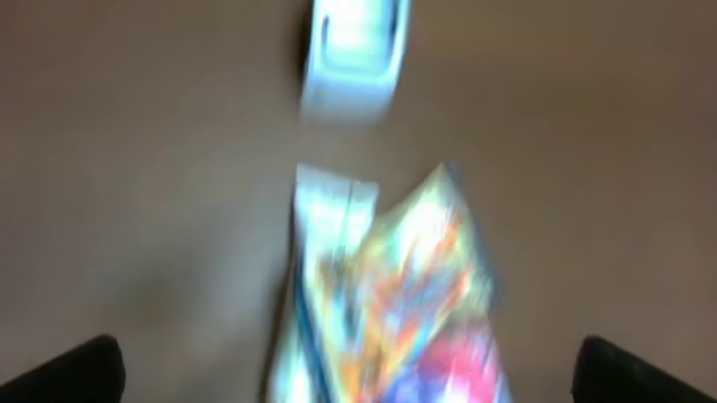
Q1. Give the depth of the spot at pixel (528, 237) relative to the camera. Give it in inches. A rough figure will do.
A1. 18 in

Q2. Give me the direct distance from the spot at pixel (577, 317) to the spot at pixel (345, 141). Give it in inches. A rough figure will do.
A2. 12 in

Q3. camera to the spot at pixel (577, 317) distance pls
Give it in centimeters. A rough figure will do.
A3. 47 cm

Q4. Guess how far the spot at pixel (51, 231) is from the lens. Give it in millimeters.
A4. 325 mm

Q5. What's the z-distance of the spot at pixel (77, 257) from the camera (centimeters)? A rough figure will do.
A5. 33 cm

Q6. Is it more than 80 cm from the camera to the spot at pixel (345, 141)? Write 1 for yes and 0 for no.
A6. 0

